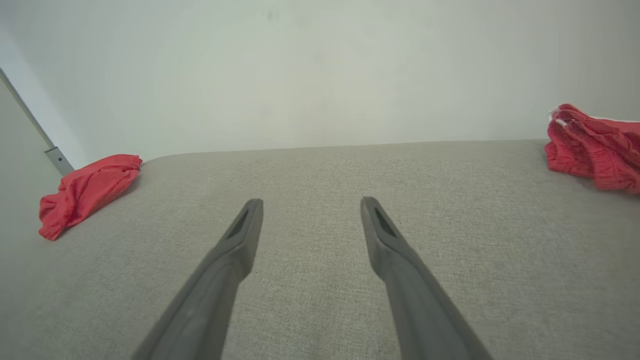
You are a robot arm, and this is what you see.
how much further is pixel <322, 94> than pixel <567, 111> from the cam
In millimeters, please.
Depth difference is 292 millimeters.

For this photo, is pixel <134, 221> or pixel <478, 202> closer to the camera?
Pixel <478, 202>, I think.

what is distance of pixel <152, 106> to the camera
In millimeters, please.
About 740 millimeters.

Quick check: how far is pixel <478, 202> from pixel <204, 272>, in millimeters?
I'd say 277 millimeters.

